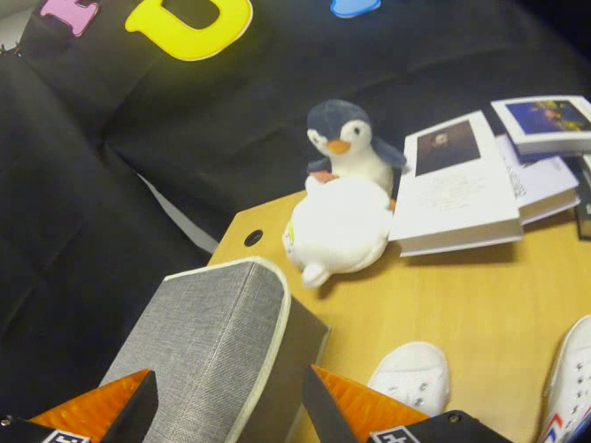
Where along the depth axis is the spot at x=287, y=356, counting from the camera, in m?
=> 0.279 m
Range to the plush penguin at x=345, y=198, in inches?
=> 16.0 in
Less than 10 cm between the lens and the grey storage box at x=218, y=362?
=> Nope
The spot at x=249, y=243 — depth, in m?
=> 0.723 m
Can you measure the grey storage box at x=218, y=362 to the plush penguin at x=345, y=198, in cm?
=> 29.5 cm
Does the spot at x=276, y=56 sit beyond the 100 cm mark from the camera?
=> Nope
